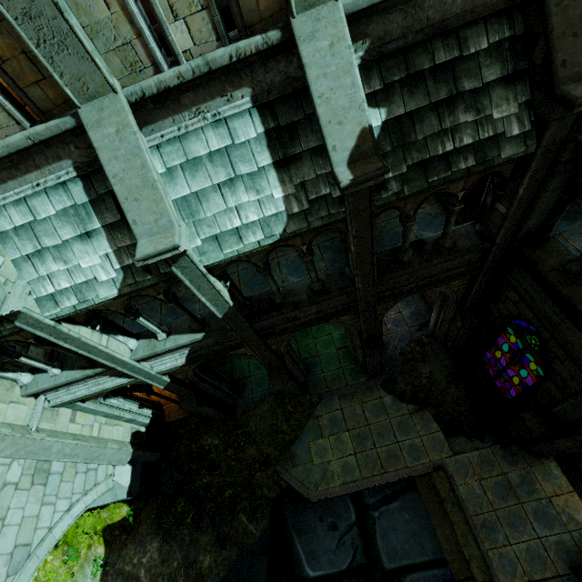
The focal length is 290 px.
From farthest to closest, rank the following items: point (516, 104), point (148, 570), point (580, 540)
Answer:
point (148, 570), point (580, 540), point (516, 104)

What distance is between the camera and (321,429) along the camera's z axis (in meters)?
11.3

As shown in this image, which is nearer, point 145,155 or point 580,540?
point 145,155

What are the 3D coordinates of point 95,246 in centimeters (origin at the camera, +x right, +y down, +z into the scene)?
(-351, -79, 521)

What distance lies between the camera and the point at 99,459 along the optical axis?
9398mm

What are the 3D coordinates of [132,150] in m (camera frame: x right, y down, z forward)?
(-2.31, -2.05, 4.24)

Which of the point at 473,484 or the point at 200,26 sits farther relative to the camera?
the point at 473,484

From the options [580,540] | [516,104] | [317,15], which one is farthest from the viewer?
[580,540]

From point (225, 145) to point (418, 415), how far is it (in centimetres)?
1085

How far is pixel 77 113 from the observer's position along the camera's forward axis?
4145mm

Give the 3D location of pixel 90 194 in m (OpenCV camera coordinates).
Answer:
(-3.43, -1.66, 4.98)

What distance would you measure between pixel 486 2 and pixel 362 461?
1204 centimetres

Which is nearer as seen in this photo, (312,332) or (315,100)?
(315,100)

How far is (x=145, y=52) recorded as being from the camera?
3.99m

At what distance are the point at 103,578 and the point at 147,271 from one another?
12424 mm

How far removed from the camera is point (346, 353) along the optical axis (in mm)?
12492

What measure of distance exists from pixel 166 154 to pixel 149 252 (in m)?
1.75

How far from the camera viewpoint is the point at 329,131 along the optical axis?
4141 millimetres

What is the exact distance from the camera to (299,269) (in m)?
8.88

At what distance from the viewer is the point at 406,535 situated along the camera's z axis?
932 cm

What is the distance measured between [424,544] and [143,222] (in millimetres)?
11968

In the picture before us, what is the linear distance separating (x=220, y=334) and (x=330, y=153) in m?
5.12

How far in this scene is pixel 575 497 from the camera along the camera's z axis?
28.2ft
